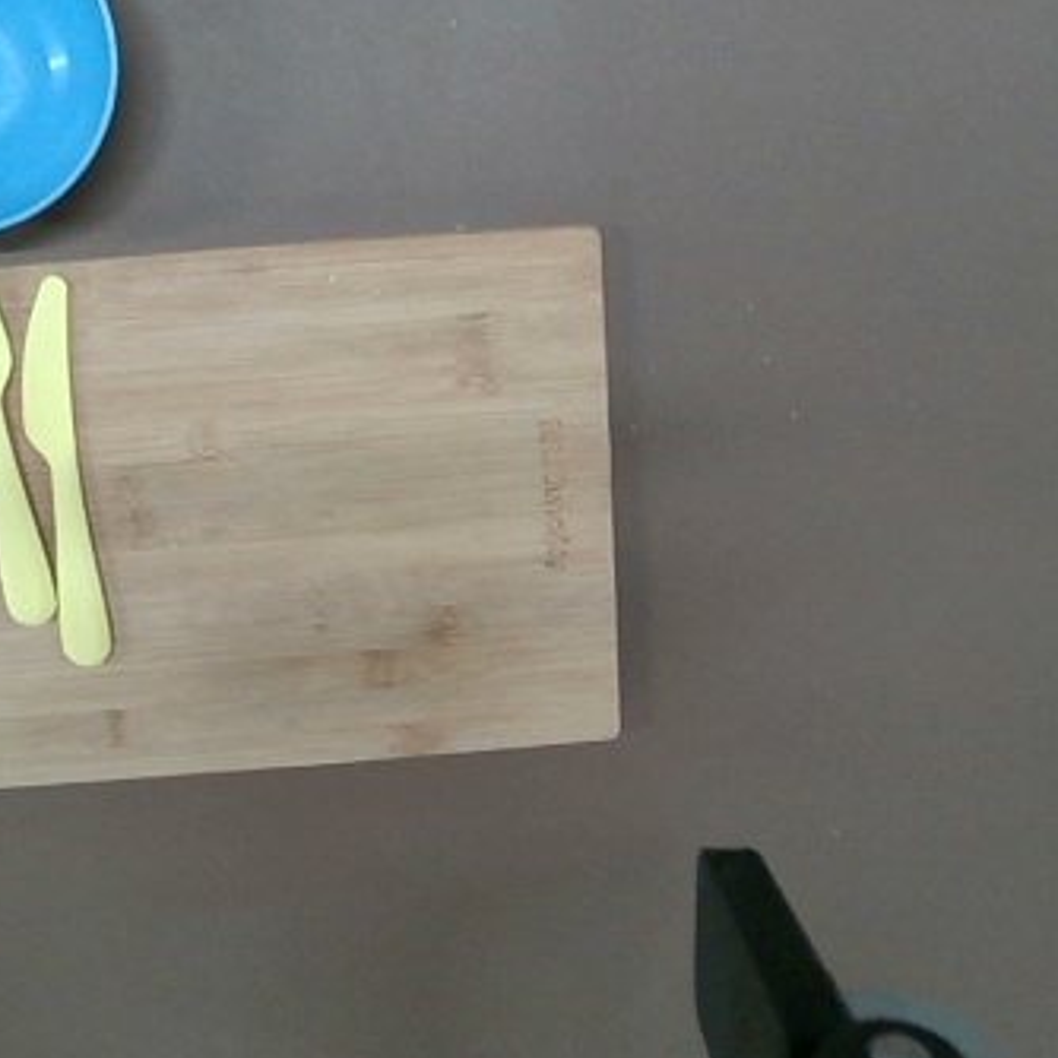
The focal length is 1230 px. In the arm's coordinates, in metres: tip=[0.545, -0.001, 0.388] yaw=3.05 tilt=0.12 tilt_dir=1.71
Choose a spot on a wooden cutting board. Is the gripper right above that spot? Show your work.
Wooden cutting board: at (346, 438)
Going straight down, the gripper lands at: (366, 376)
Error right in the image ≈ -0.010 m
Error up in the image ≈ -0.027 m
Image right, in the arm's axes = (cos(yaw), sin(yaw)) = (cos(3.05), sin(3.05)) = (-0.996, 0.091)
Image up, in the arm's axes = (-sin(yaw), cos(yaw)) = (-0.091, -0.996)
Move = error right × image right + error up × image up = -0.010 × (-0.996, 0.091) + (-0.027) × (-0.091, -0.996) = (0.012, 0.026) m
Target = tip + move = (0.545, -0.001) + (0.012, 0.026) = (0.557, 0.025) m
Length of the move = √(0.012² + 0.026²) = 0.029 m
Lined up (within 0.02 m)? 0.029 ≥ 0.02, so no
